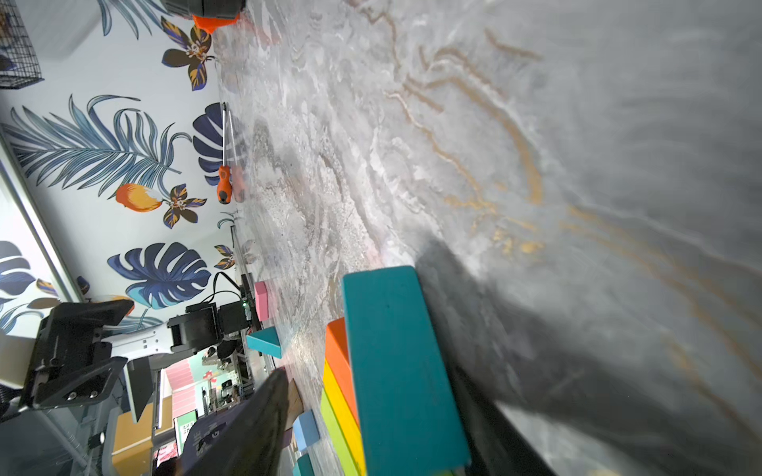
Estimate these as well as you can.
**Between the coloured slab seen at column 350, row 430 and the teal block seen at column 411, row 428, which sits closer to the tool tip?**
teal block

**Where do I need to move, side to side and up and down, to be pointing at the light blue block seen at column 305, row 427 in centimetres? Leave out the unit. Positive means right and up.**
-6.7, -20.2

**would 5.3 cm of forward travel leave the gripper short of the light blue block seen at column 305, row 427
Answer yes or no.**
Yes.

